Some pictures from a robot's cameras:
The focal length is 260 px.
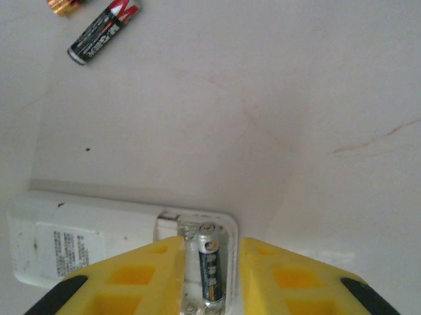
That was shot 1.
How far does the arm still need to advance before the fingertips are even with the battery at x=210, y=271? 1.1 cm
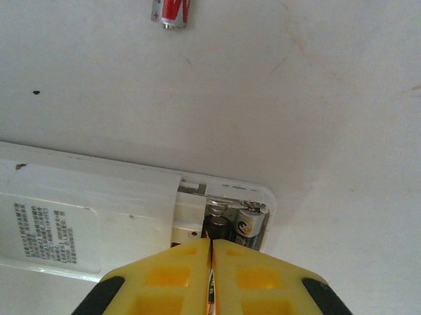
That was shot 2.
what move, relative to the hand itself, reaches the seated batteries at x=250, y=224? right 1.3 cm, up 1.3 cm and back 0.1 cm
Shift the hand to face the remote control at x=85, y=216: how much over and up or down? left 4.4 cm and up 1.4 cm
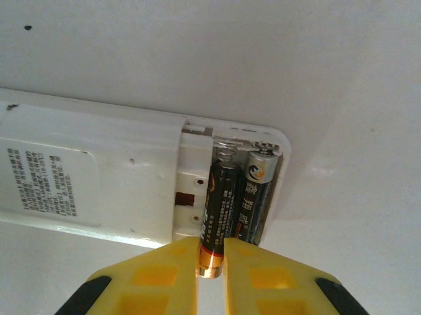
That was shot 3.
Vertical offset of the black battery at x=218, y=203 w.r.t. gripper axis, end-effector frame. up 2.0 cm
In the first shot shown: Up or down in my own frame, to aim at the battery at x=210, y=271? down
